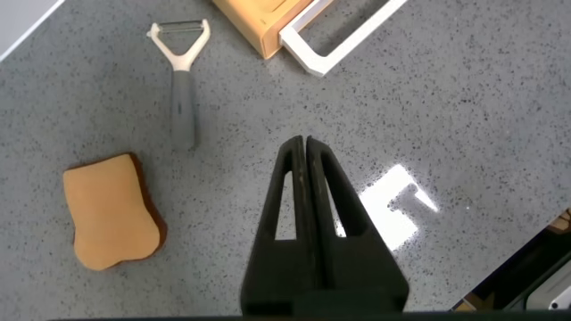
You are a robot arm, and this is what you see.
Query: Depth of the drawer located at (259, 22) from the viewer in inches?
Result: 10 inches.
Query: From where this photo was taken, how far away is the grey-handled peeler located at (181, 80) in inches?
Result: 12 inches.
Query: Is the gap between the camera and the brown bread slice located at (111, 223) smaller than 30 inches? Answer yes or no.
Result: Yes.
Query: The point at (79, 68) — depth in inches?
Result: 13 inches.
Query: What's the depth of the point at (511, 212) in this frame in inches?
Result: 13 inches.
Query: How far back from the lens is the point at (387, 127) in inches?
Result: 13 inches.
